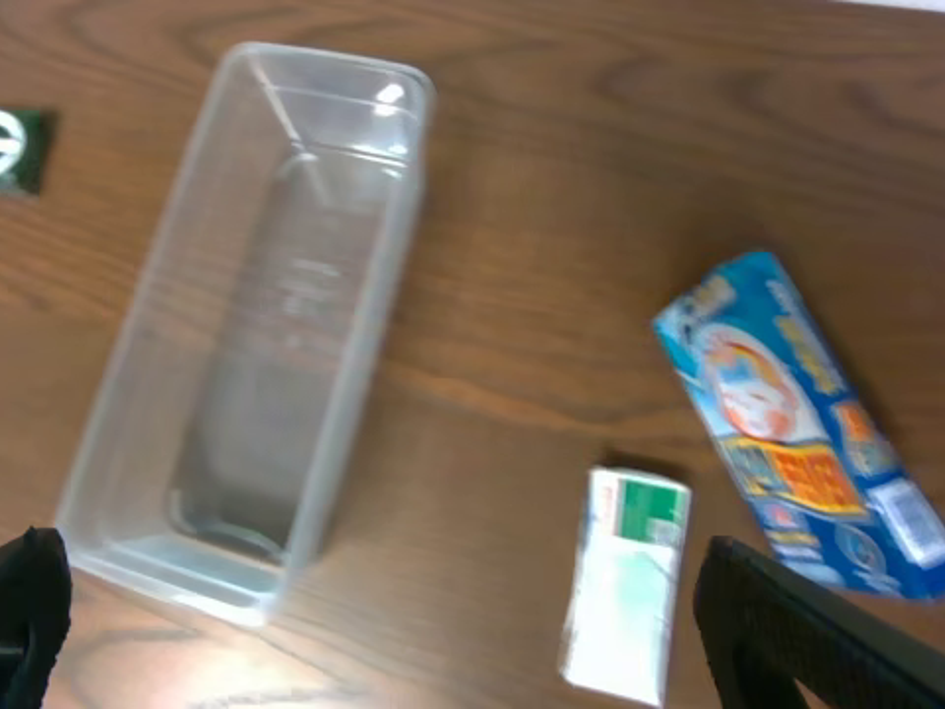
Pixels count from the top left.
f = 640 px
The green-white packet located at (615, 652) is positioned to the gripper's right.
The along-axis distance from the fingertips to the green-white packet works out to 18 cm.
The TCP, moving up or down in the tool frame to center on the green-white packet, needs to go 23 cm down.
